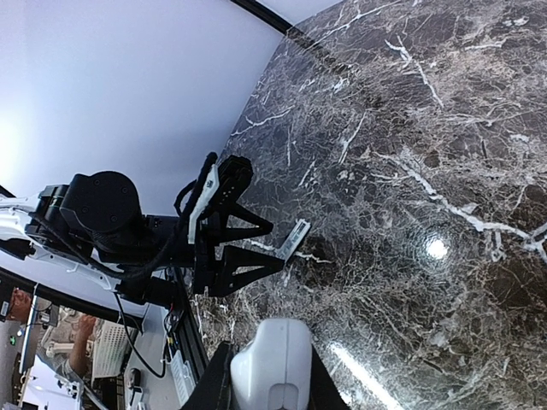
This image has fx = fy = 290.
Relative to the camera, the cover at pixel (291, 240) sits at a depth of 34 centimetres.
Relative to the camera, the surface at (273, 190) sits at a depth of 44 centimetres.
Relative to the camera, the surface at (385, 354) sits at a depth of 19 centimetres.
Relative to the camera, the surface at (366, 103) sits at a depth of 33 centimetres.
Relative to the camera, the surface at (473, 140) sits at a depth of 19 centimetres.
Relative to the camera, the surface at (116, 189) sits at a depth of 22 centimetres.
